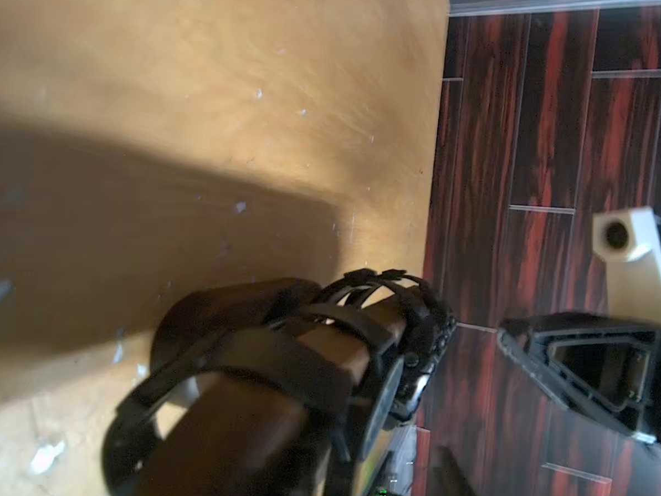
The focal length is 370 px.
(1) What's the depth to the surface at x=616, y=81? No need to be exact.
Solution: Estimated at 61 centimetres.
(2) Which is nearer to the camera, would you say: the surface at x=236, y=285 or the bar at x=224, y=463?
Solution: It's the bar at x=224, y=463.
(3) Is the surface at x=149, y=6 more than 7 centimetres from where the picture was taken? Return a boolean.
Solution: True
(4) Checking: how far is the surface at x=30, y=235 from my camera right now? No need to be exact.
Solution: Around 12 centimetres.
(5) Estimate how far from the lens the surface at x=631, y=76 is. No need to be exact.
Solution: That's 60 centimetres.
